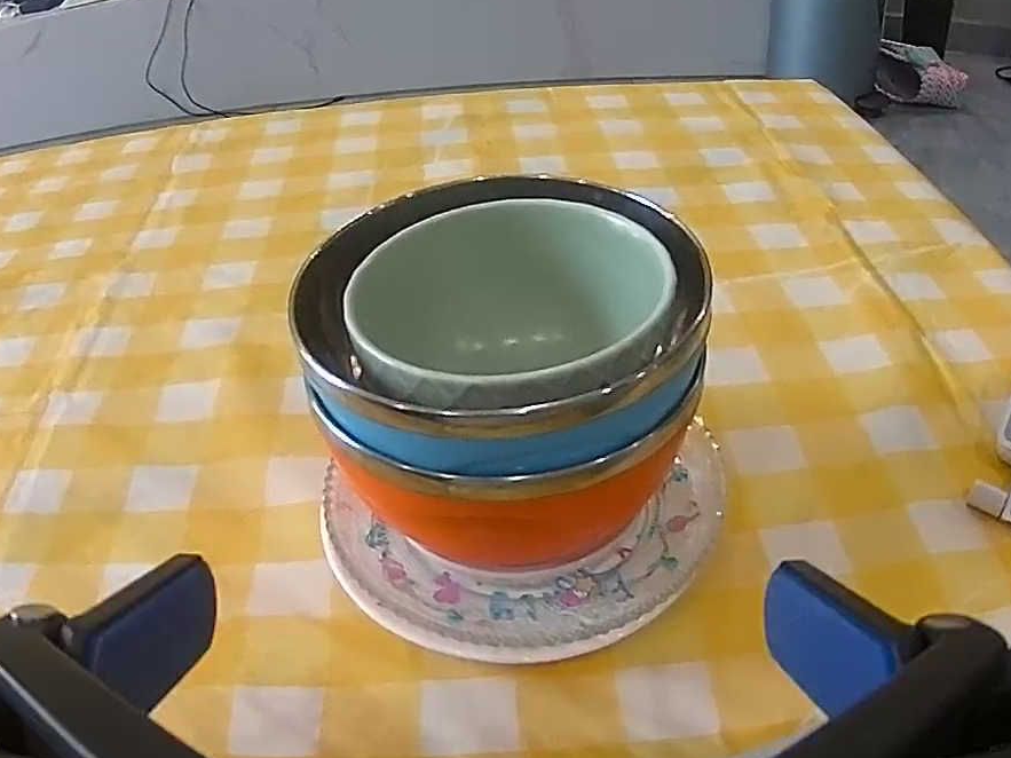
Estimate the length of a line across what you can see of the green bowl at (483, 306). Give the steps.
True size ~ 8.9 cm
Edge pixels: (348, 334), (673, 269)
Size in pixels = sqrt((673 - 348)**2 + (334 - 269)**2) = 331 px
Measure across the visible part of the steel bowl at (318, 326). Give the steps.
True size ~ 11.3 cm
Edge pixels: (289, 306), (710, 306)
Size in pixels = 710 - 289 = 421 px
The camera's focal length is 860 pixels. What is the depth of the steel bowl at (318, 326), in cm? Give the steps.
Distance from the camera = focal length * true size / size in pixels = 860 * 11.3 / 421 = 23.1 cm
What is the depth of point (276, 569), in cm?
29.0
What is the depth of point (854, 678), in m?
0.094
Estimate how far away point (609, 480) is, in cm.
21.3
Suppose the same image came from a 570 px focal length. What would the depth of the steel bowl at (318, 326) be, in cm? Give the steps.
Distance from the camera = focal length * true size / size in pixels = 570 * 11.3 / 421 = 15.3 cm
